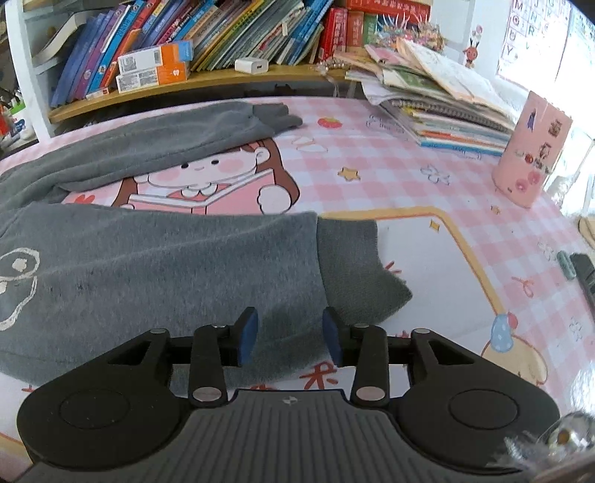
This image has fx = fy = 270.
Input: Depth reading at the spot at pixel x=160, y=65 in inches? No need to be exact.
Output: 16
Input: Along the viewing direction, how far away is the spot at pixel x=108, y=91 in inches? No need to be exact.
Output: 16
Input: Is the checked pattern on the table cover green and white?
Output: No, the checked pattern is pink and white.
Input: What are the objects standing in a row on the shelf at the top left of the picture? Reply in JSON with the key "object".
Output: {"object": "books"}
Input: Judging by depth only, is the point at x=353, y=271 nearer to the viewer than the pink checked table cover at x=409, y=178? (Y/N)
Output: Y
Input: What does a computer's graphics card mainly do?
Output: A graphics card mainly renders the images that are shown on the screen.
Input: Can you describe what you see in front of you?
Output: A grey garment lies on a desk with a pink checked cover with cartoon drawings, with books on a shelf and a stack of papers behind it and my black gripper with blue-tipped fingers in front.
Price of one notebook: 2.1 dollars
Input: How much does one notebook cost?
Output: One notebook costs 2.1 dollars.
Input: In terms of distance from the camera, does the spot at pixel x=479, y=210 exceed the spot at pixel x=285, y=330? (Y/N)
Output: Y
